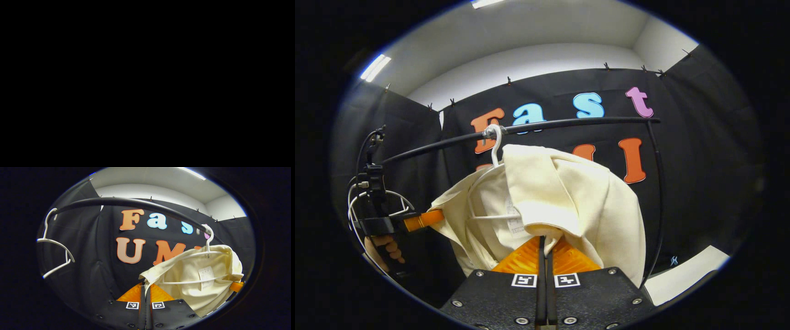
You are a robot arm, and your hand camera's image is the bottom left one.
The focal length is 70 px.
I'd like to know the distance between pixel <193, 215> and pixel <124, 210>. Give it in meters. 0.726 m
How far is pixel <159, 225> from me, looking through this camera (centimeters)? 57.4 cm
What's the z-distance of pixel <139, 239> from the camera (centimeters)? 56.7 cm
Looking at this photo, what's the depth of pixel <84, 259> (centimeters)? 40.8 cm
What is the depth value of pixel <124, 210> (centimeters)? 57.2 cm
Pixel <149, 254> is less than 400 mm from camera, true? No
